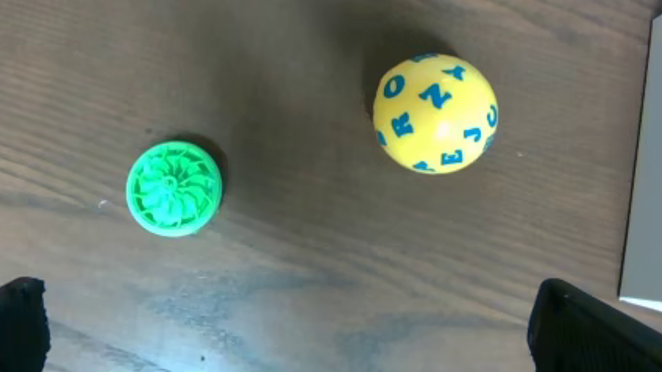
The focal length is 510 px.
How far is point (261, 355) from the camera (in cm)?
28.0
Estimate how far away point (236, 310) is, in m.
0.285
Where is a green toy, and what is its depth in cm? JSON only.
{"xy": [175, 178], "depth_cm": 27.4}
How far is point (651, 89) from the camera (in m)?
0.313
